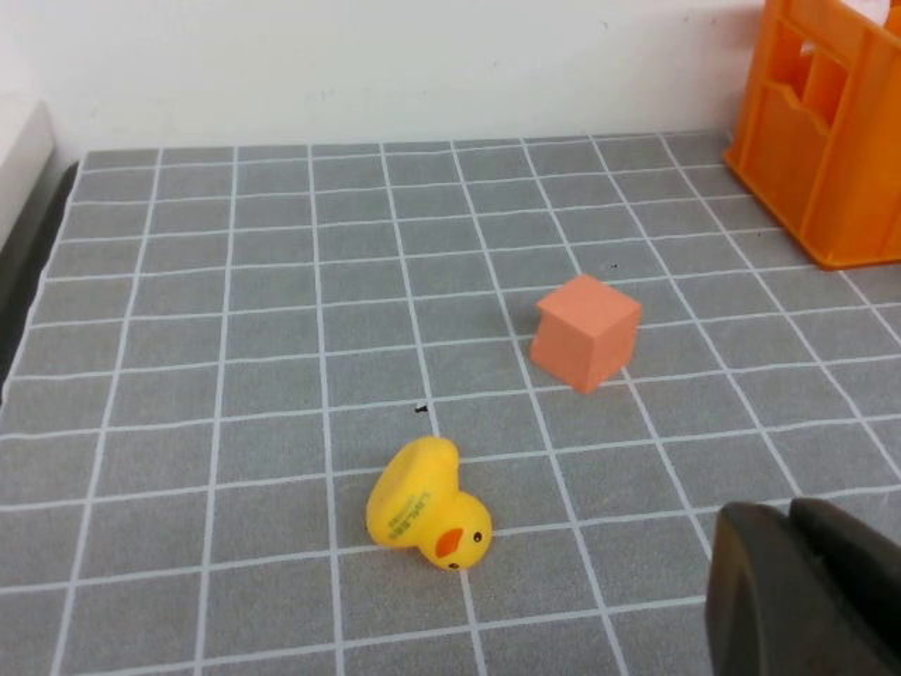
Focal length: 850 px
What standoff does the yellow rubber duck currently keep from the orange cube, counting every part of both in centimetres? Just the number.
9.7
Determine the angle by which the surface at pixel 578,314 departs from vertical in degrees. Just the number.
88
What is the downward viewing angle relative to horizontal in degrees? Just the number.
39
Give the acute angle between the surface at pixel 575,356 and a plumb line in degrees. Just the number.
1
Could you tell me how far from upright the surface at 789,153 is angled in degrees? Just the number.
3
